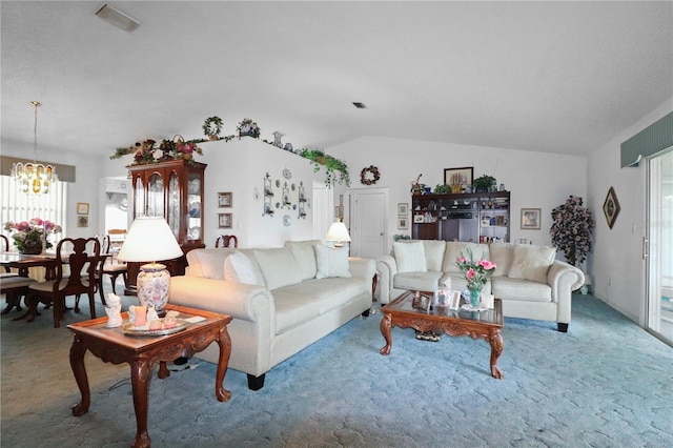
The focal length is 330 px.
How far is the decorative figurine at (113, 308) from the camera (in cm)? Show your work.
Edges: (112, 292), (114, 327)
Actual size ≈ 20.0 cm
Size in the image = √((114 - 112)² + (327 - 292)²) = 35 px
Depth = focal length × actual size / size in the image = 330 × 20.0 / 35 = 188.6 cm
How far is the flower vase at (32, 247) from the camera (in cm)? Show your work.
Edges: (19, 248), (42, 249)
Actual size ≈ 29.9 cm
Size in the image = √((42 - 19)² + (249 - 248)²) = 23 px
Depth = focal length × actual size / size in the image = 330 × 29.9 / 23 = 429.0 cm
